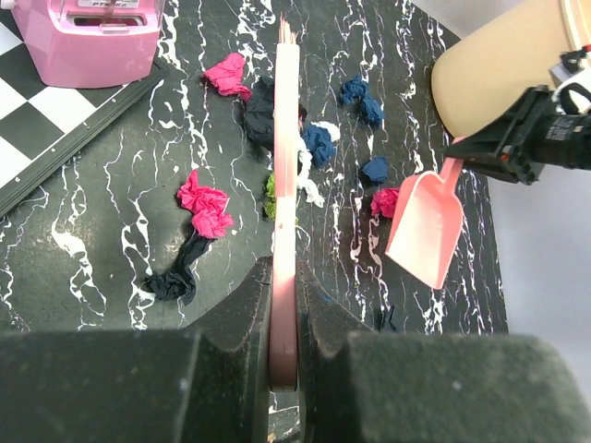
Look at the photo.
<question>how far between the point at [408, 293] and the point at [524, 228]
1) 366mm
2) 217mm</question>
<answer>1)</answer>
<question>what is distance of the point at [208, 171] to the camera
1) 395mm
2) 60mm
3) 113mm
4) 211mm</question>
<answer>1)</answer>
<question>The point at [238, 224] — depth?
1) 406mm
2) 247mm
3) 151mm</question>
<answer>1)</answer>
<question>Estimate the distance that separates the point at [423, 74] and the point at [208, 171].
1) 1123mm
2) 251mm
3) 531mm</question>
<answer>3)</answer>
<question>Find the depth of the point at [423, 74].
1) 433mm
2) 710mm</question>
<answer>2)</answer>
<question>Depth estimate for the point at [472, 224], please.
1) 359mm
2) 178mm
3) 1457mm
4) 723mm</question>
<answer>4)</answer>
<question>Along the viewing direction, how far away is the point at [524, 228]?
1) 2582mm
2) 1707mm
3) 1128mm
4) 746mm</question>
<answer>4)</answer>
